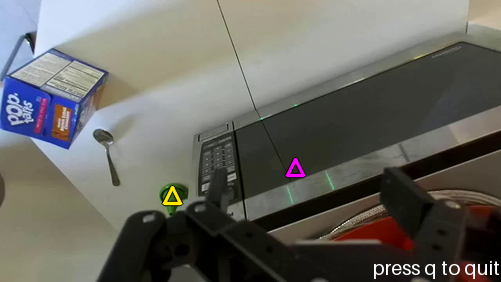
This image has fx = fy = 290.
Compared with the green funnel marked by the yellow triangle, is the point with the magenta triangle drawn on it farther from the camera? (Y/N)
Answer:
N
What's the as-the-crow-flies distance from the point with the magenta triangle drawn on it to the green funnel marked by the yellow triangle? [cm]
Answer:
It's about 38.0 centimeters.
